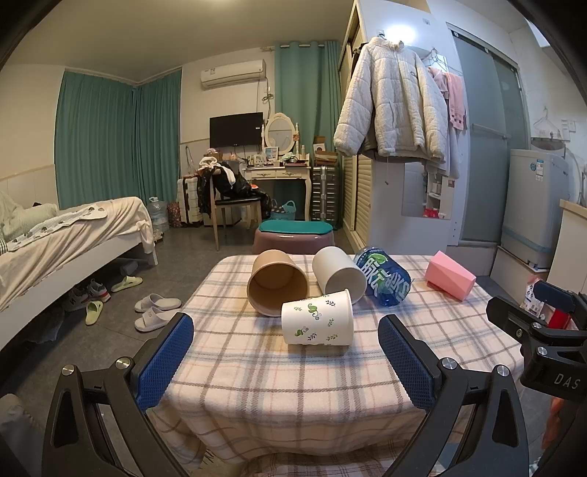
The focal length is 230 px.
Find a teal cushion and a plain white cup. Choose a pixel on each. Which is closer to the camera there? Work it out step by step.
Teal cushion: pixel (316, 227), depth: about 93.4 cm
Plain white cup: pixel (335, 270), depth: about 32.6 cm
Compare the depths: 32.6 < 93.4
Closer to the camera: plain white cup
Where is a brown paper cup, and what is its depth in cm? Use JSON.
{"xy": [278, 282], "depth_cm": 38.4}
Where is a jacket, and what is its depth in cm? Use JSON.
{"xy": [392, 80], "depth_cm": 84.2}
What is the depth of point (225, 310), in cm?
34.3
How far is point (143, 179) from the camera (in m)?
3.050
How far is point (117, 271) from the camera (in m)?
1.487
